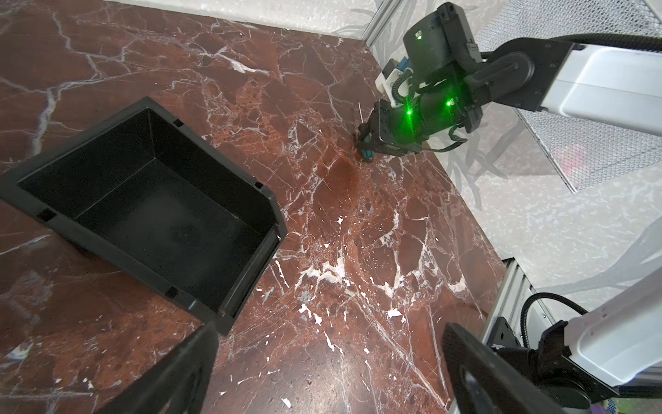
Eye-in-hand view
[request] From where this photo was taken, how far away is pixel (69,342)?
1. 184 mm
2. 40 mm
3. 395 mm
4. 86 mm
[reply] 1
[request] Which of the two, pixel (164,76) or pixel (367,59), is further from the camera?
1. pixel (367,59)
2. pixel (164,76)
[reply] 1
[request] Identify whichever of pixel (551,158) and pixel (164,265) lies farther from the camera.
1. pixel (551,158)
2. pixel (164,265)
[reply] 1
[request] Pixel (164,265) and pixel (551,158): distance?
1. 652 mm
2. 1221 mm
3. 348 mm
4. 186 mm
[reply] 1
[request] I need to know which is nearer the camera, pixel (207,26) or pixel (222,175).
1. pixel (222,175)
2. pixel (207,26)
[reply] 1
[request] how far pixel (367,59) from pixel (222,175)
1. 280 mm
2. 569 mm
[reply] 2
